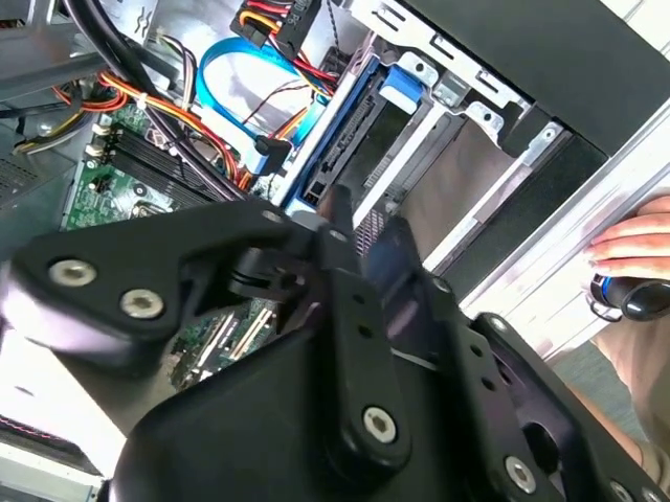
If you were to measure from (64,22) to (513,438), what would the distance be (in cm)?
29.0

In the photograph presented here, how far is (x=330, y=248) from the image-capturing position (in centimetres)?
10.9

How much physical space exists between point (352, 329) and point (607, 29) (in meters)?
0.142

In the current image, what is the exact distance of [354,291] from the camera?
0.093 m

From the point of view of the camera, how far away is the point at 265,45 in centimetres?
20.3

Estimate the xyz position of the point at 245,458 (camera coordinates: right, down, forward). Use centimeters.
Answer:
(-1.3, 3.0, 5.8)

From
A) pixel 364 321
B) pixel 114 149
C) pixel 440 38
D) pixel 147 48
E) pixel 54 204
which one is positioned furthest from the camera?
pixel 54 204

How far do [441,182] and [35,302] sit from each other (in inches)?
10.76

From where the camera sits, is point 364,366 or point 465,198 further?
point 465,198

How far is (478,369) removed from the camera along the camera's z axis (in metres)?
0.088

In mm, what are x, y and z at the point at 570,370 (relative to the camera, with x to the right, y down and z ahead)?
(925, 479, 1608)

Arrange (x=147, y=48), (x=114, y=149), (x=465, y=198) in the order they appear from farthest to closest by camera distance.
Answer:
1. (x=114, y=149)
2. (x=147, y=48)
3. (x=465, y=198)

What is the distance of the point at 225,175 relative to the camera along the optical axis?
0.289m

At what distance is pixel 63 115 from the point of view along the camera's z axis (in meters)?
0.326

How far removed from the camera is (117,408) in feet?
0.209

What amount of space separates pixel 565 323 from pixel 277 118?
352 millimetres

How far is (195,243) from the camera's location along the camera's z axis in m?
0.088

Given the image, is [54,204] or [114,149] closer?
[114,149]

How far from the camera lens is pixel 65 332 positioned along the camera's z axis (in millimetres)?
63

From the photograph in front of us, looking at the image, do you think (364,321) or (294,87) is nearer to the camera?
(364,321)

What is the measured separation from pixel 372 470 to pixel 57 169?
0.382 metres

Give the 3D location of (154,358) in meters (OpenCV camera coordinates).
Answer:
(-0.030, 0.018, 0.069)

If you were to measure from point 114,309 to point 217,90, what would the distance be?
0.983ft
